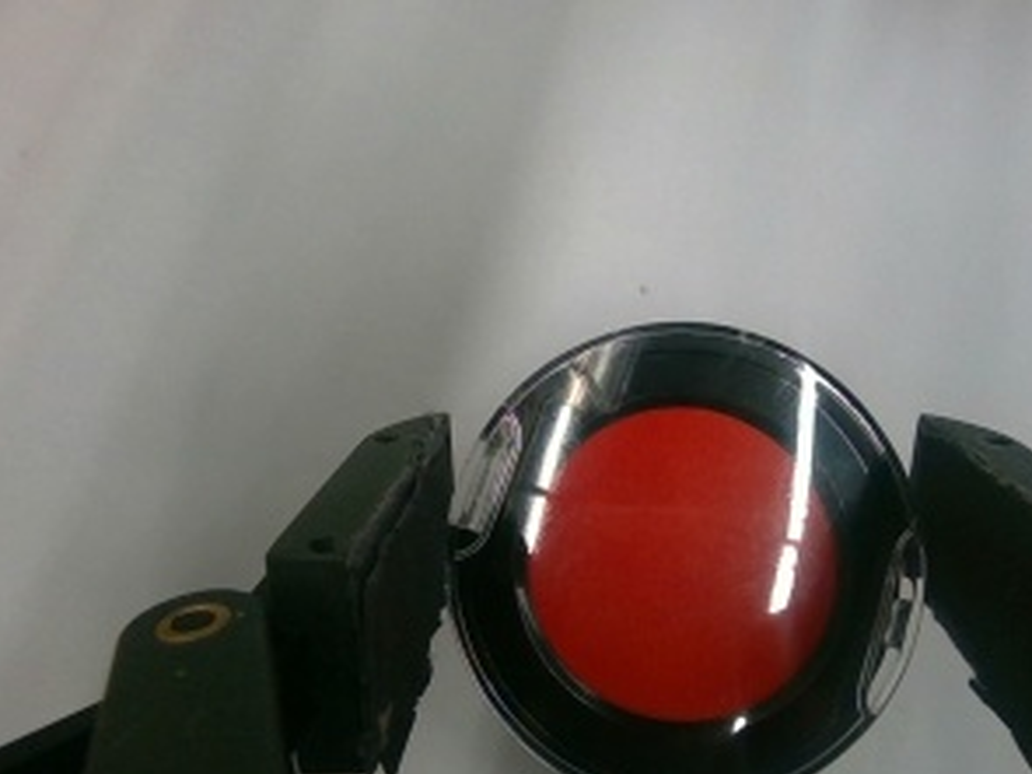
Input: Edge to edge, how wide is the red disc at pixel x=680, y=530, in m? Round it. Leave out the unit.
Output: 0.04
